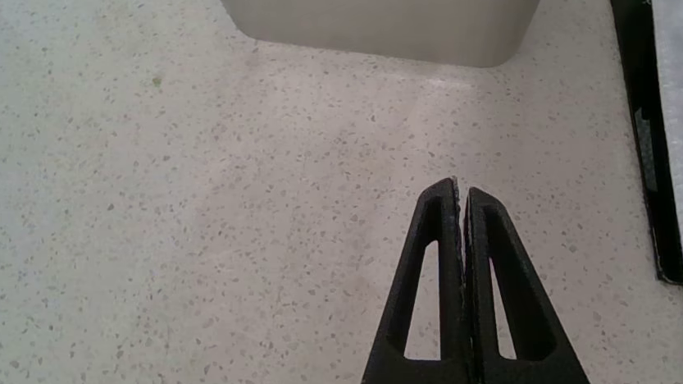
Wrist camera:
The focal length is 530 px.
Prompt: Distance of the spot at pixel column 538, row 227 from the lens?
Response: about 277 mm

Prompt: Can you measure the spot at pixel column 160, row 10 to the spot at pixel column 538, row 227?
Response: about 297 mm

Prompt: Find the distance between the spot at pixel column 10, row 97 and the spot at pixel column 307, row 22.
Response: about 197 mm

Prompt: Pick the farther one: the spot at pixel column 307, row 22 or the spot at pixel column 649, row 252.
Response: the spot at pixel column 307, row 22

